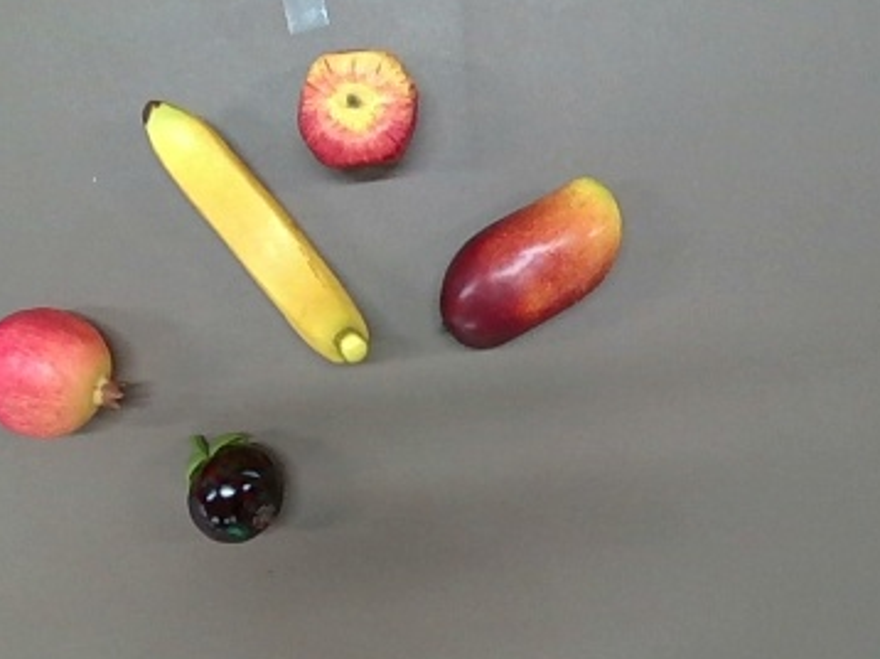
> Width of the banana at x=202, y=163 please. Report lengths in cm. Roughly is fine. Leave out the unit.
4
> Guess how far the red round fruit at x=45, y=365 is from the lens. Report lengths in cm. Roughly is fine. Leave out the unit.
54
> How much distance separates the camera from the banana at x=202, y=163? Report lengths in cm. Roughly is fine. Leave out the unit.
54
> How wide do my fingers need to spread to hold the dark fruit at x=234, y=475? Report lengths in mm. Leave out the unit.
56
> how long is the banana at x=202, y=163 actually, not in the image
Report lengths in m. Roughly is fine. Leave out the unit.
0.19
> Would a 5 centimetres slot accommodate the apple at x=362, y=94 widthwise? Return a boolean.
false
